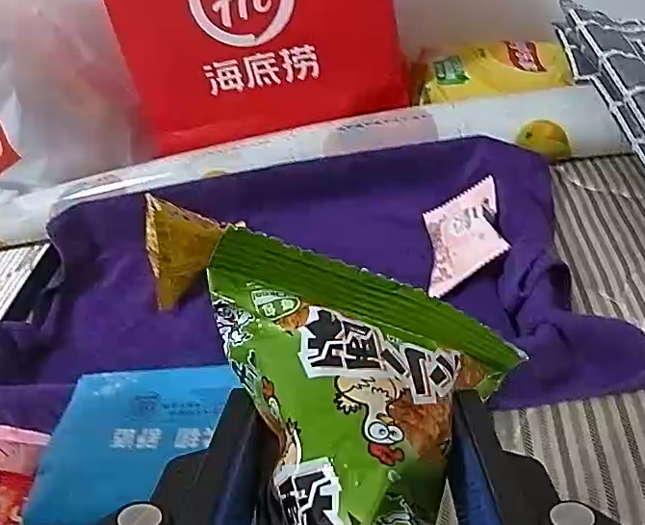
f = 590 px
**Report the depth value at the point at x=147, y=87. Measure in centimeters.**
It's about 47.6 cm away.

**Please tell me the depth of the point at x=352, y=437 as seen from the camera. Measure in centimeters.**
Roughly 9.5 cm from the viewpoint.

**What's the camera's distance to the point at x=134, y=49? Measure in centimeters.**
It's 45.4 cm away.

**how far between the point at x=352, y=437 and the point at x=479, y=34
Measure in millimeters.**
Just about 526 mm.

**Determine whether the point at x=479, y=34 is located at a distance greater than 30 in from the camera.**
No

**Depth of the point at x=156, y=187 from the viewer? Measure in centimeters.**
It's roughly 44.7 cm from the lens.

